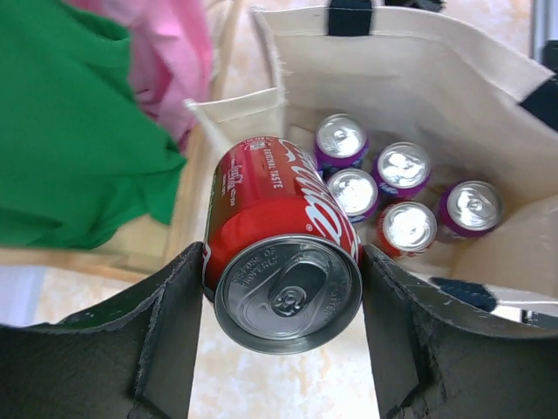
**Question:** Guess how far the surface at column 471, row 71 is from the lens.
**Answer:** 27.5 centimetres

**Question:** Estimate depth: the surface at column 123, row 88.
**Answer:** 31.5 centimetres

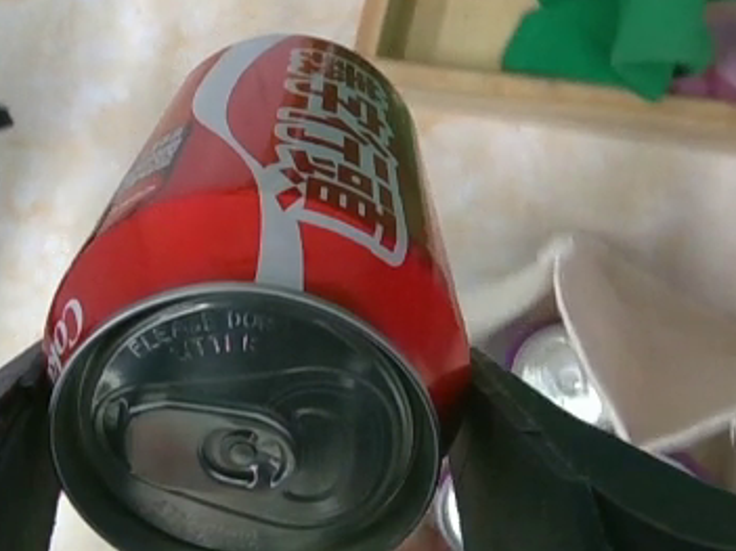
**Question:** Guess how far the surface at column 347, row 495 is from the lens.
**Answer:** 12.7 centimetres

**Question:** Estimate depth: the surface at column 403, row 252.
**Answer:** 12.2 centimetres

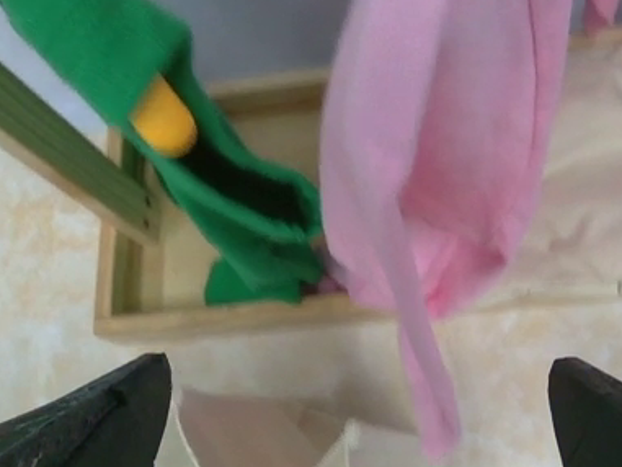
**Question:** Guess how far the surface at column 578, row 28 is from the lens.
**Answer:** 56.8 centimetres

**Question:** Estimate depth: the surface at column 206, row 69.
**Answer:** 69.4 centimetres

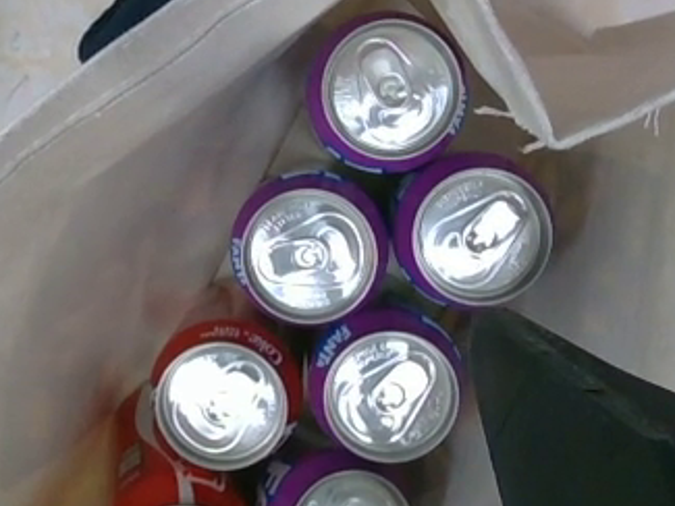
**Question:** Guess how far the surface at column 59, row 336 is from the lens.
**Answer:** 33.9 centimetres

**Question:** Estimate depth: the surface at column 30, row 11.
**Answer:** 41.6 centimetres

